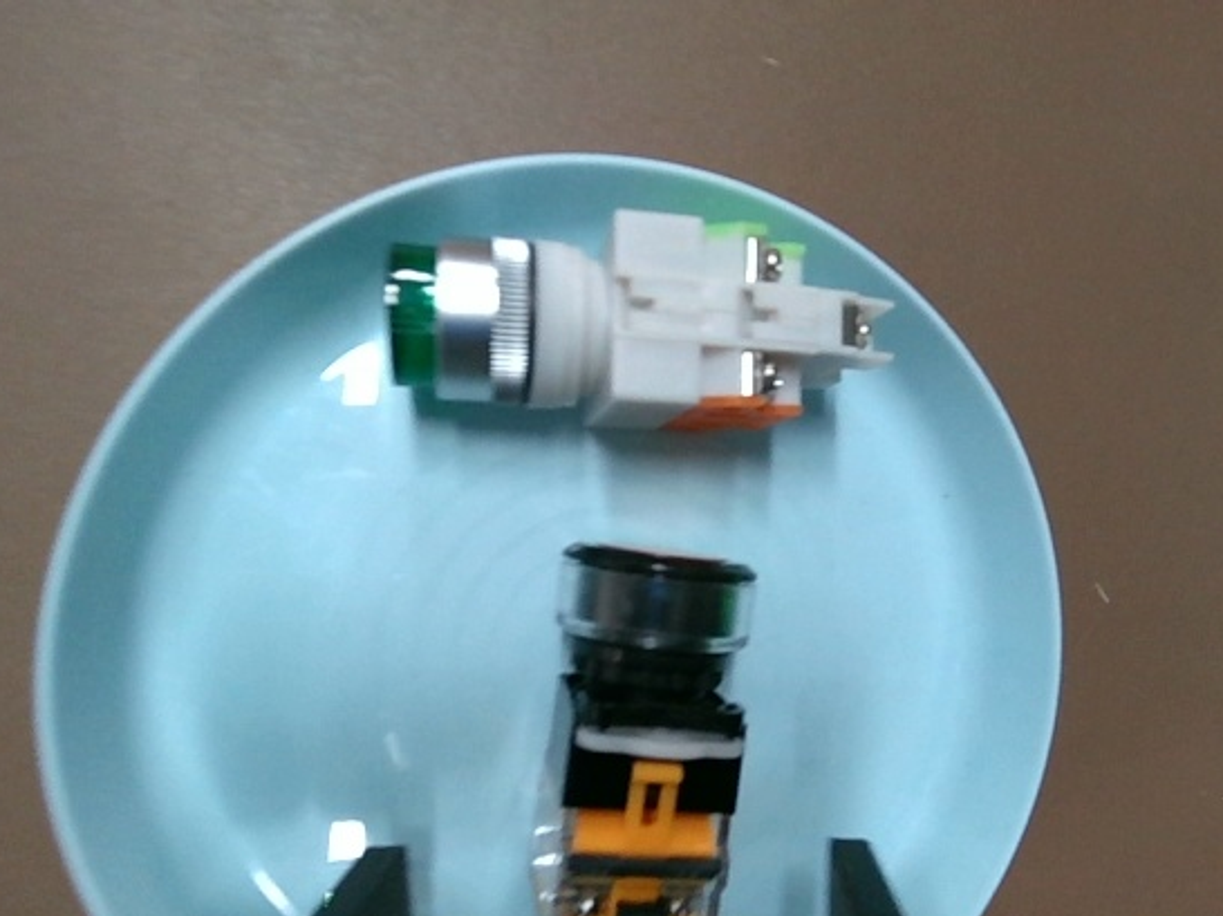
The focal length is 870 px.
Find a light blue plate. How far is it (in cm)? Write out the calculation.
Pixel: (299, 637)
Opposite edges: (43, 615), (1058, 615)
Size in pixels = 1058 - 43 = 1015 px
Real size ≈ 18.4 cm
Distance = focal length × real size / size in pixels = 870 × 18.4 / 1015 = 15.8 cm
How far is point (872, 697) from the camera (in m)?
0.188
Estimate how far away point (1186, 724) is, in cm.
21.4
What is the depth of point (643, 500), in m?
0.173
